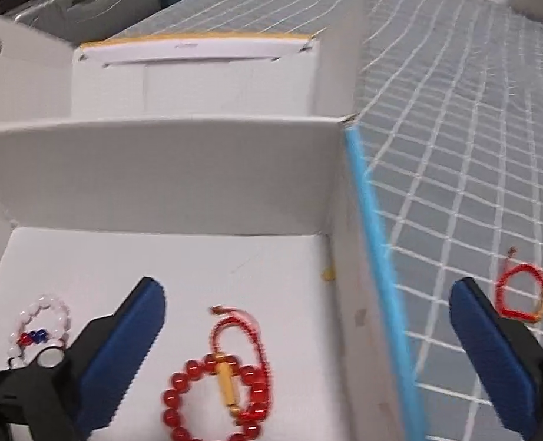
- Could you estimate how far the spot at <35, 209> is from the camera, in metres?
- 0.295 m
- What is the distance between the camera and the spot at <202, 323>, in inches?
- 10.3 in
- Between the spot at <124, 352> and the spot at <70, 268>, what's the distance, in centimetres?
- 24.5 cm
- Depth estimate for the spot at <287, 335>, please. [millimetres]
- 257 mm
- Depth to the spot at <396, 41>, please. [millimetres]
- 662 mm
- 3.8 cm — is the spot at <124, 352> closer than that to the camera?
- nope
